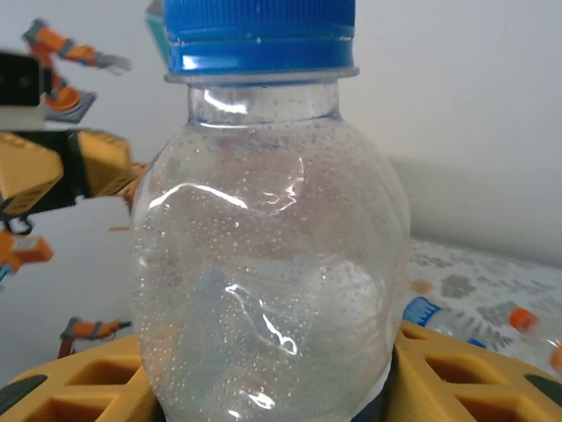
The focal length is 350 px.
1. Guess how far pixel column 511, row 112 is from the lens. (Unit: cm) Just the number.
54.5
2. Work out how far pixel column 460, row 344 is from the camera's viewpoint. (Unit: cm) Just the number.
7.5
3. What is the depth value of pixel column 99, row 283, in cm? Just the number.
81.0
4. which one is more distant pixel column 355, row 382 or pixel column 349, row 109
pixel column 349, row 109
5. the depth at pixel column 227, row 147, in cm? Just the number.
6.5
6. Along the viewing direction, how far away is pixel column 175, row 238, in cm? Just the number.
6.2
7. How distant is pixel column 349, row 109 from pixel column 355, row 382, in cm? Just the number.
77.5
